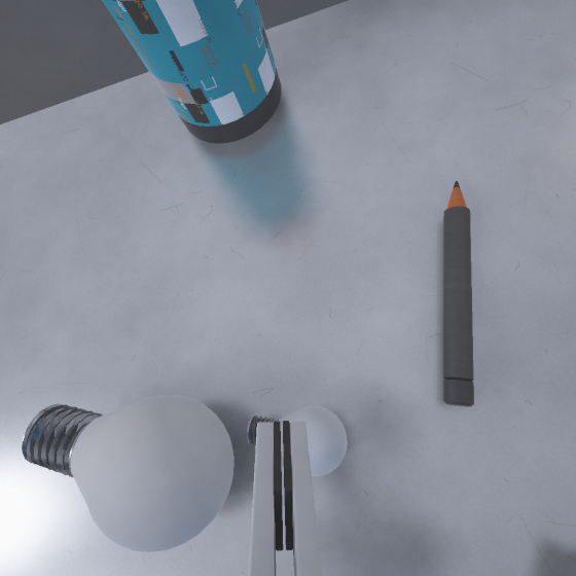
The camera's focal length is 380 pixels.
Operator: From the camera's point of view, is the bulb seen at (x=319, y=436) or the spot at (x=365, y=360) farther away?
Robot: the spot at (x=365, y=360)
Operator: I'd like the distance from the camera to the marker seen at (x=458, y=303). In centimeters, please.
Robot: 16.4 centimeters
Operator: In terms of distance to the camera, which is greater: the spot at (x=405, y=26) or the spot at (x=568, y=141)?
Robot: the spot at (x=405, y=26)
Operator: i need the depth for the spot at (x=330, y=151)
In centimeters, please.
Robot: 21.6 centimeters
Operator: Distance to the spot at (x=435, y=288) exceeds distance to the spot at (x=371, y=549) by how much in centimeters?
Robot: 2.7 centimeters
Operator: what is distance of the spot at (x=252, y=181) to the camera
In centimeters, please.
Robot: 22.1 centimeters
